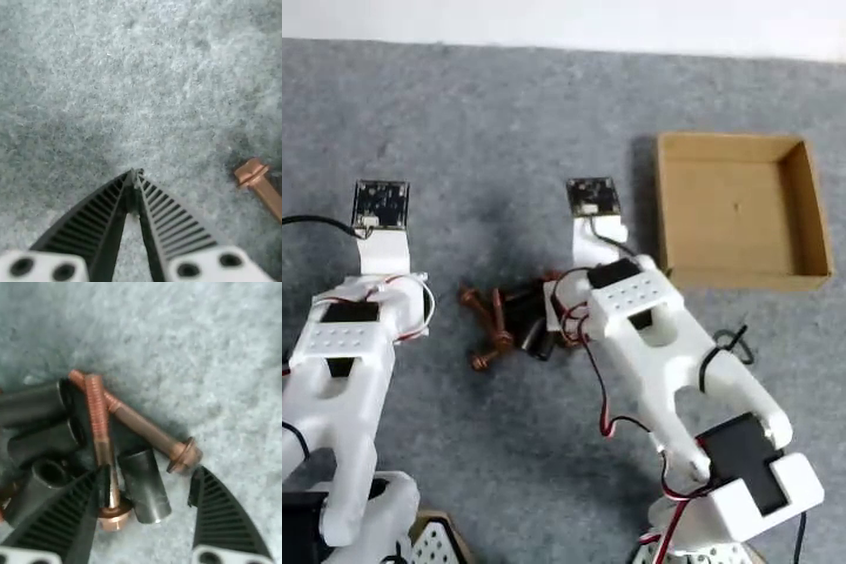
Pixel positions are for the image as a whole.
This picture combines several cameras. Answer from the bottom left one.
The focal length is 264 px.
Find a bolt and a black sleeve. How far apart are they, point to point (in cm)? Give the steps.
Bolt: at (100, 440), depth ≈ 12.6 cm
Black sleeve: at (144, 484), depth ≈ 12.4 cm
Gap across the image ≈ 2.9 cm
Depth gap = 12.6 − 12.4 = 0.2 cm
Total distance = √(gap across the image² + depth gap²) = √(2.9² + 0.2²) = 2.9 cm
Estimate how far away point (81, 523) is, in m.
0.092
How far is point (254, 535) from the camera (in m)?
0.082
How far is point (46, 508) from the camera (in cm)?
9.4
